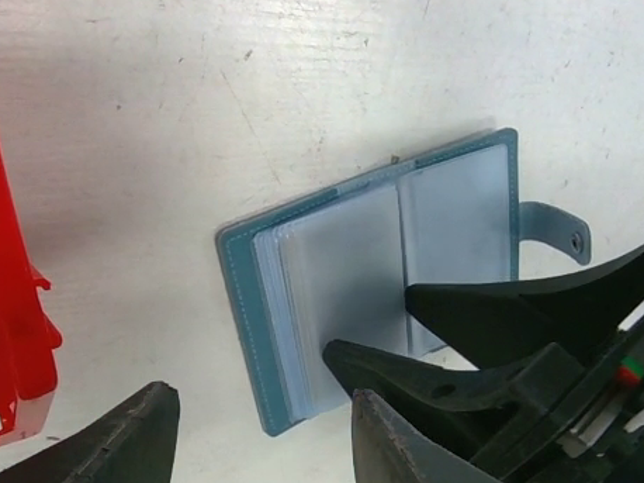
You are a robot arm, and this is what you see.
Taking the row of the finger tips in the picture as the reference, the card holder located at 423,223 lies above it.
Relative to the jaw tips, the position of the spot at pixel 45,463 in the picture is lower.
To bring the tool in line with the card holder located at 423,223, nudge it right.
